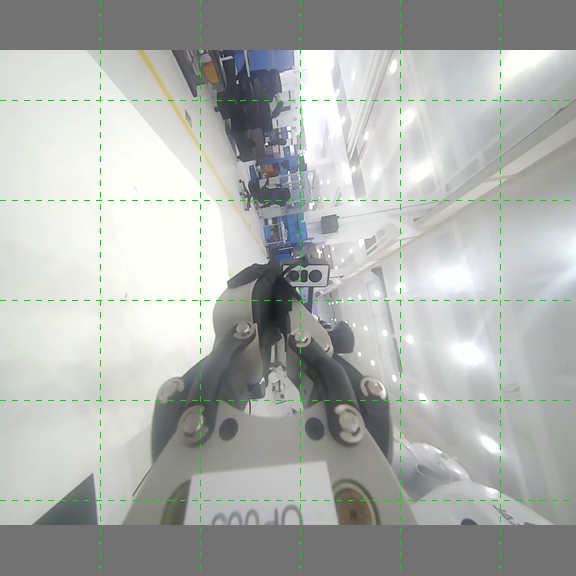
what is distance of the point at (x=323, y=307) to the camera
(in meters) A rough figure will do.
8.0 metres

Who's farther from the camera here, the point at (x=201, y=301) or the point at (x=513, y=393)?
The point at (x=513, y=393)

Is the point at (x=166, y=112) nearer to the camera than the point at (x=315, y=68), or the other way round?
The point at (x=166, y=112)

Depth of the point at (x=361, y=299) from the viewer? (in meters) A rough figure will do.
7.6 metres

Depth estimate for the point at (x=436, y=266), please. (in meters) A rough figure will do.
4.7 metres

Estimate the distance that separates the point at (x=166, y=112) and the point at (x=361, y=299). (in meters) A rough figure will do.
7.5 metres

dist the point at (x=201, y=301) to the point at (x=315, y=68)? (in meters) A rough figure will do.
7.5 metres

